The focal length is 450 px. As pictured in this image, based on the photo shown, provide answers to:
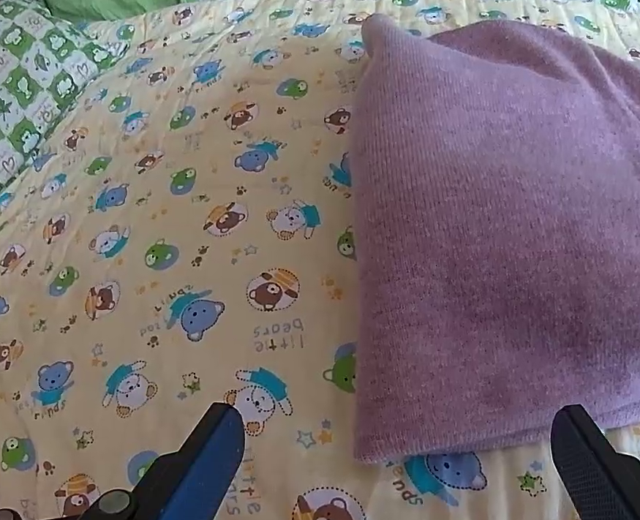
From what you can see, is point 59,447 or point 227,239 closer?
point 59,447

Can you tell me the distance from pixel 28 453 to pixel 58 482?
0.033 m

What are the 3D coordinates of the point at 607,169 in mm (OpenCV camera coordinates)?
(138, -47, 185)

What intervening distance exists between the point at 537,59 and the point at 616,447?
23.8 centimetres

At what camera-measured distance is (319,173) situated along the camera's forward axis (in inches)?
12.06

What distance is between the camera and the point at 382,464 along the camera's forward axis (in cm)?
17.5

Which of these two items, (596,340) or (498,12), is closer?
(596,340)

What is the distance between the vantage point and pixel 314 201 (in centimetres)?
29.1

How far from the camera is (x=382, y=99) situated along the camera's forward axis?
0.224m

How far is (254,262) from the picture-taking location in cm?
26.7

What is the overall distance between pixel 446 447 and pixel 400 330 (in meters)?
0.050

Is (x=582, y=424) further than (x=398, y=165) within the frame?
No

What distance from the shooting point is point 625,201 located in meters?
0.166

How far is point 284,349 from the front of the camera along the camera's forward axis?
0.224 m

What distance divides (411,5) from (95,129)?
338mm

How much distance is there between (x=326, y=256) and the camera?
0.850 ft

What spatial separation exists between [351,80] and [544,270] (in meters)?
0.254

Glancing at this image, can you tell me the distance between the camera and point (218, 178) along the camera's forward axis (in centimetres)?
32.4

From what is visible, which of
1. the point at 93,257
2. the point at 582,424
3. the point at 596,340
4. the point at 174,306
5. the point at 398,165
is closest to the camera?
the point at 582,424

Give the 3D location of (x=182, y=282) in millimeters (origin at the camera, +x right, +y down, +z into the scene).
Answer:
(-85, 13, 269)

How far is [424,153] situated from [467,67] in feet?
0.266

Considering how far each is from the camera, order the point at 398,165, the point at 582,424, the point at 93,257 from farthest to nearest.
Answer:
1. the point at 93,257
2. the point at 398,165
3. the point at 582,424

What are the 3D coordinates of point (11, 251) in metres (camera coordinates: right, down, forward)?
(-0.273, -0.012, 0.329)
